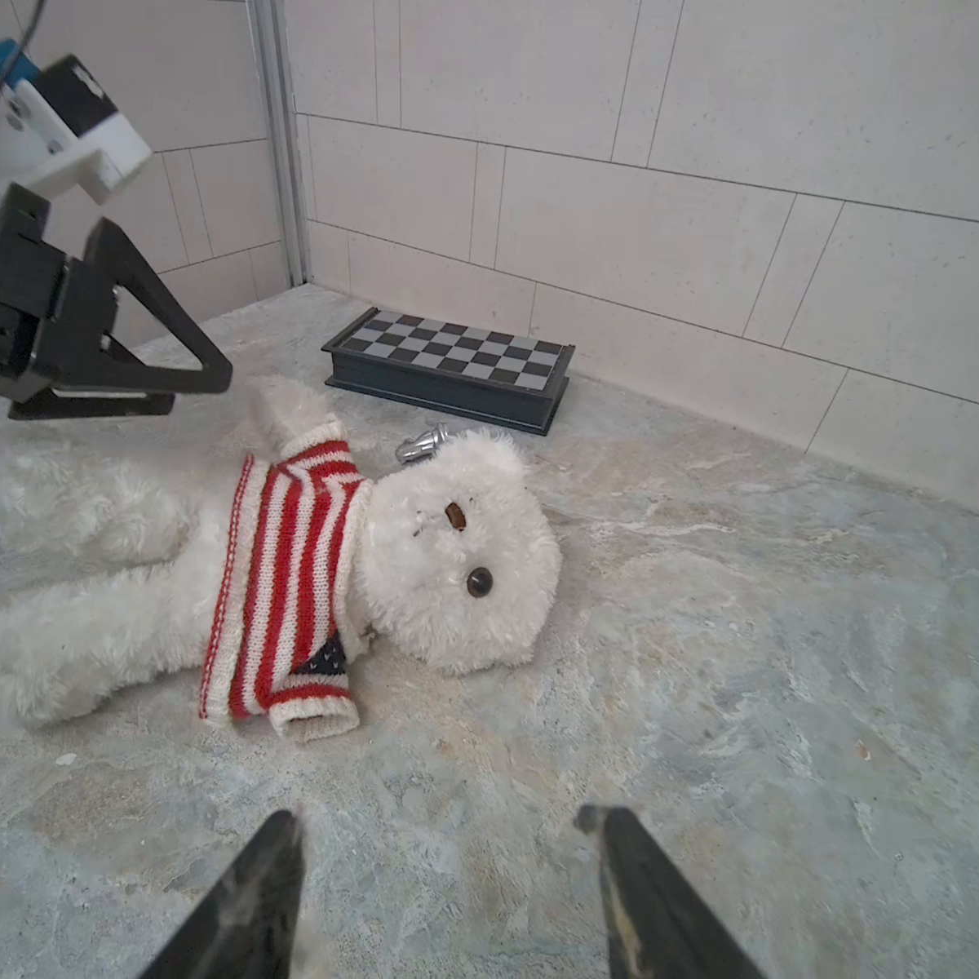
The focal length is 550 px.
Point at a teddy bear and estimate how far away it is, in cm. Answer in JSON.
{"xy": [291, 559], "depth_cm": 30.4}
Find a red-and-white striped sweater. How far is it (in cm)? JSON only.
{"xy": [275, 657], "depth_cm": 29.2}
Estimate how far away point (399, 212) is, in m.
0.72
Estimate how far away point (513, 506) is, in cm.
33.2
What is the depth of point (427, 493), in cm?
31.4
